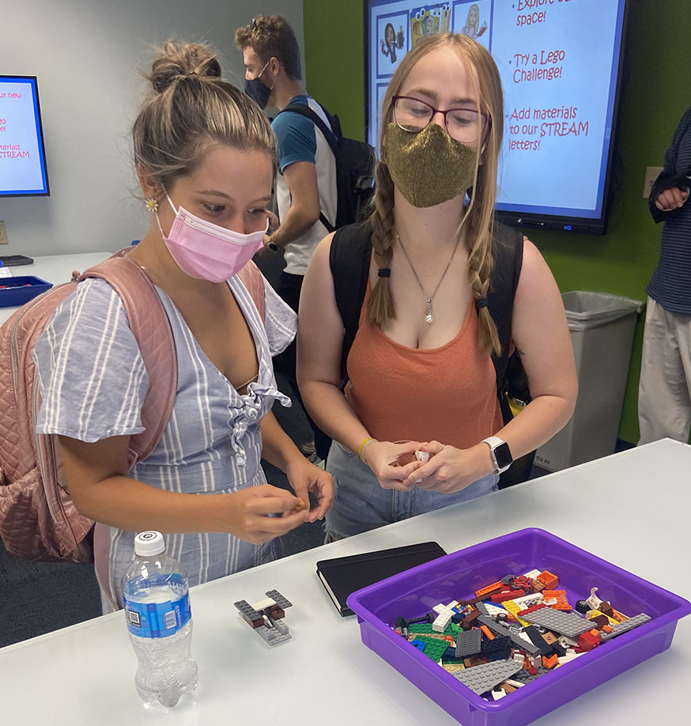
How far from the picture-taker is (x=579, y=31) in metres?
2.81

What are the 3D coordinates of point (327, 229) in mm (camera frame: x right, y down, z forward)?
(-70, -533, 2785)

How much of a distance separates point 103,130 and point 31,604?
9.42 ft

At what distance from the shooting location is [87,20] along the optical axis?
393 centimetres

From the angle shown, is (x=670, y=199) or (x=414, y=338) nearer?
(x=414, y=338)

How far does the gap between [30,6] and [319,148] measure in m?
2.19

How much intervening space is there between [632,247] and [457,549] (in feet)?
7.26

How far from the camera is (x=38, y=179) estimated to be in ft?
12.6

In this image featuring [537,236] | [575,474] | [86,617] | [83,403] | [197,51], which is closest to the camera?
[83,403]

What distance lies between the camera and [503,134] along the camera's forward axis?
1297mm

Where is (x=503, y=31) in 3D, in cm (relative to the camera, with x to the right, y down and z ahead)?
(72, -150, 315)

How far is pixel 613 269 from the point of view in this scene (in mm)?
2993

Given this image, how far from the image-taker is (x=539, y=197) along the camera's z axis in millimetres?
3158

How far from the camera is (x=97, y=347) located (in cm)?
88

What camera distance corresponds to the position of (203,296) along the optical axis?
107cm

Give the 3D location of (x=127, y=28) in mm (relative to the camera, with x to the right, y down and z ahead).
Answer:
(-1245, -1916, 4048)

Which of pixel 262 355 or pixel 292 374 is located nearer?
pixel 262 355

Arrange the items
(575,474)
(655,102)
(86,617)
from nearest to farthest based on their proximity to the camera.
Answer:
1. (575,474)
2. (86,617)
3. (655,102)

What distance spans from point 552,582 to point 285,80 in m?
2.43

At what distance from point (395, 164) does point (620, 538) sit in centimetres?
75

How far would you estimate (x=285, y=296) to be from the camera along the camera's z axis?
9.22ft

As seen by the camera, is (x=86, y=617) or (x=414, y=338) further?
(x=86, y=617)

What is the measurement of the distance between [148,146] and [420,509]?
767 mm
